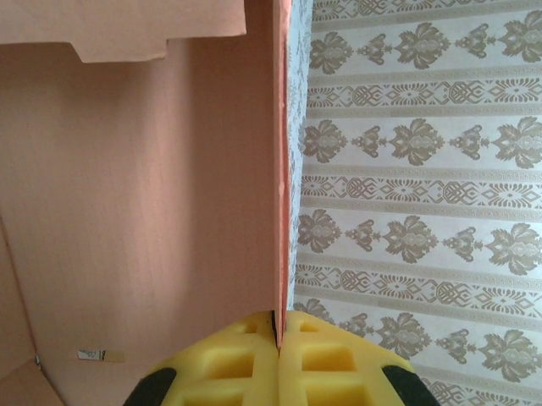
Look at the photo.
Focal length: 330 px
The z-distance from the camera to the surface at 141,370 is 5.0 inches.
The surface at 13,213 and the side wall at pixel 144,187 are 2.1 inches apart.
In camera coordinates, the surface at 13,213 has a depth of 4.6 inches.
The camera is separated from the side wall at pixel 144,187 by 4.2 inches.
